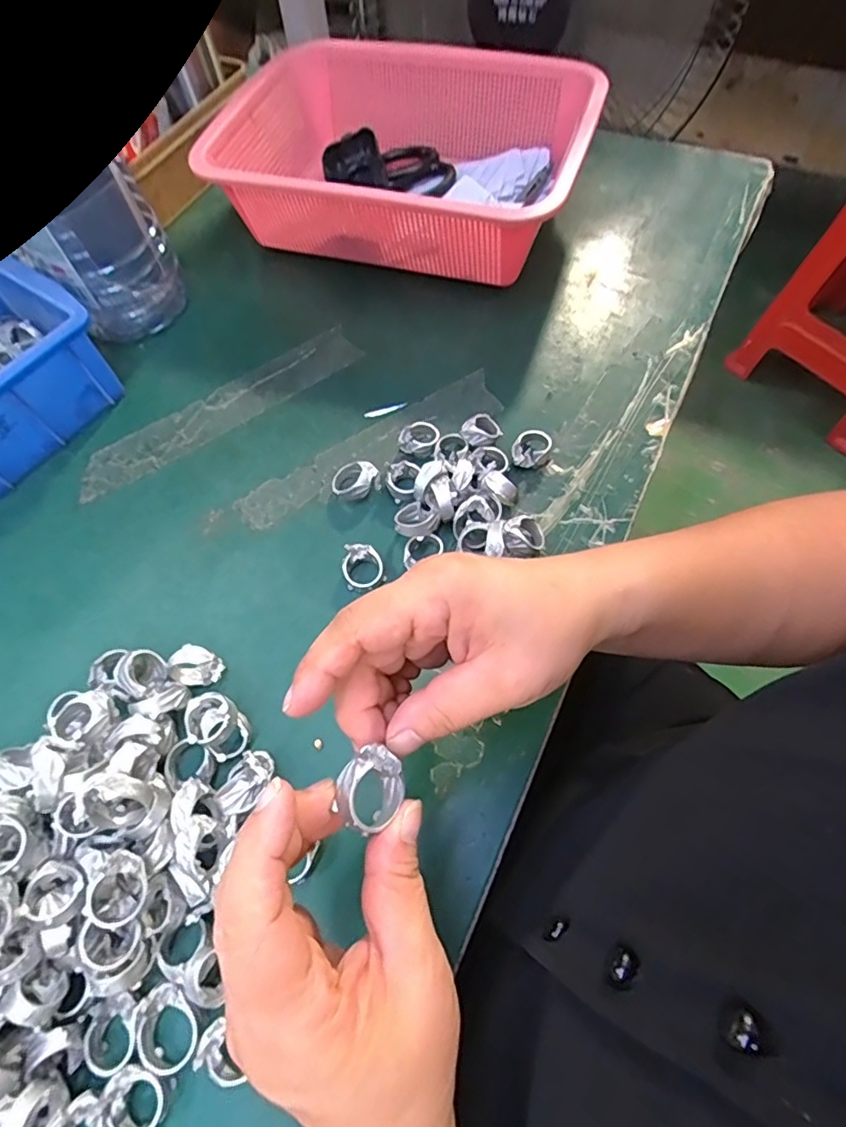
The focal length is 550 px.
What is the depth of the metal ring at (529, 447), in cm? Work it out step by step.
Edge pixels: (511, 449), (552, 449)
Actual span ≈ 2.8 cm
Apparent span = 552 - 511 = 41 px
Depth = focal length * actual span / apparent span = 550 * 2.8 / 41 = 37.6 cm
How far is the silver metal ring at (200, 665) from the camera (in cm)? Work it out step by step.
Edge pixels: (168, 666), (225, 666)
Actual span ≈ 3.3 cm
Apparent span = 225 - 168 = 57 px
Depth = focal length * actual span / apparent span = 550 * 3.3 / 57 = 31.8 cm
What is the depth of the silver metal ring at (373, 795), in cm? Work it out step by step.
Edge pixels: (369, 745), (369, 836)
Actual span ≈ 3.4 cm
Apparent span = 836 - 745 = 91 px
Depth = focal length * actual span / apparent span = 550 * 3.4 / 91 = 20.5 cm
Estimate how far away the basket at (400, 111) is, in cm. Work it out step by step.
Edge pixels: (202, 132), (570, 193)
Actual span ≈ 32.4 cm
Apparent span = sqrt((570 - 202)^2 + (193 - 132)^2) = 373 px
Depth = focal length * actual span / apparent span = 550 * 32.4 / 373 = 47.8 cm
